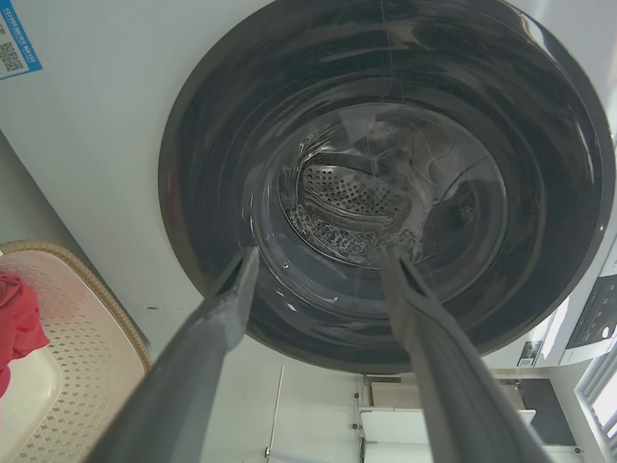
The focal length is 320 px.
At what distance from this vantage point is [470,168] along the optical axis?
0.327m

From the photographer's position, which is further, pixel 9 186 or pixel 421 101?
pixel 9 186

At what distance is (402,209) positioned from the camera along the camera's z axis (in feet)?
1.271

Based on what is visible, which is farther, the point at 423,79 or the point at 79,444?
the point at 79,444

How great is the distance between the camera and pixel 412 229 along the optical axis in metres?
0.396

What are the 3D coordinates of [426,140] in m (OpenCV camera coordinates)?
(0.123, -0.095, 0.326)

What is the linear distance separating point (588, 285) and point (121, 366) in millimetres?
653

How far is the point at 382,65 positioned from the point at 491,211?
0.634ft

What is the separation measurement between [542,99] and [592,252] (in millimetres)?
170

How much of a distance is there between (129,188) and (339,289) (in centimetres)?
30.8

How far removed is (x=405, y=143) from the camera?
0.334 metres

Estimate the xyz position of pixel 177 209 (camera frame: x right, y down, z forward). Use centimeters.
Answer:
(-14.8, -2.4, 35.6)

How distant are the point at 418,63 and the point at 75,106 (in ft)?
1.182

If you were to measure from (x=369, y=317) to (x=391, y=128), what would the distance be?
27.1cm

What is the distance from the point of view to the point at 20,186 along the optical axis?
0.430 m

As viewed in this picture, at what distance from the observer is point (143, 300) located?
19.32 inches

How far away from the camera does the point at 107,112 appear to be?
13.57 inches

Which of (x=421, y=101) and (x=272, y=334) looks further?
(x=272, y=334)

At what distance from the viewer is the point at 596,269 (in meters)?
0.391

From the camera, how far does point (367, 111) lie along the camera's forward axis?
1.029 feet

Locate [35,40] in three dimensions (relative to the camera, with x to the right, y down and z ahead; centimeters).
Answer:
(-28.0, -19.6, 31.7)
